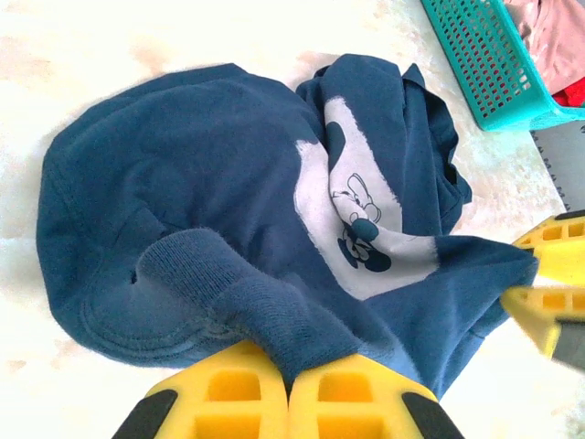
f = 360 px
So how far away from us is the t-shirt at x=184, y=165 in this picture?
271 mm.
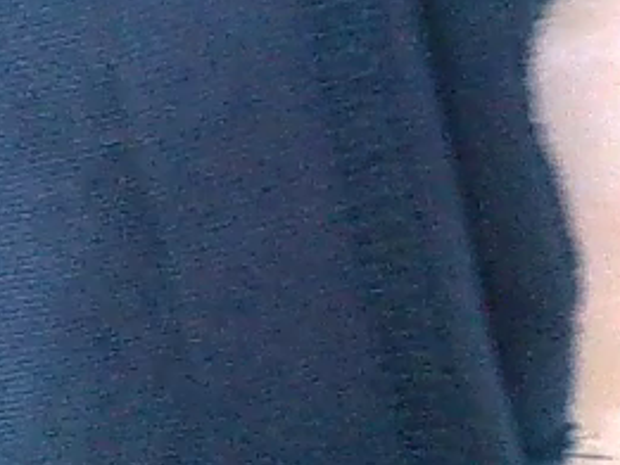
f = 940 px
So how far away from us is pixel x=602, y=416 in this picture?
104 mm.
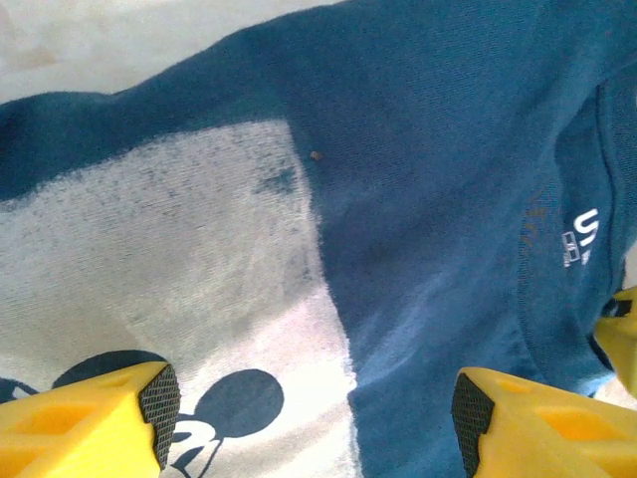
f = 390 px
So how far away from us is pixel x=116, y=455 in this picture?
68 mm.
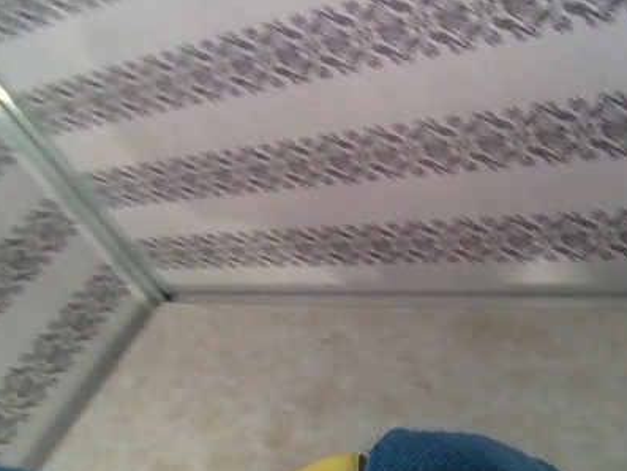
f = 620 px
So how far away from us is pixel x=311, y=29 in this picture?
610 mm.
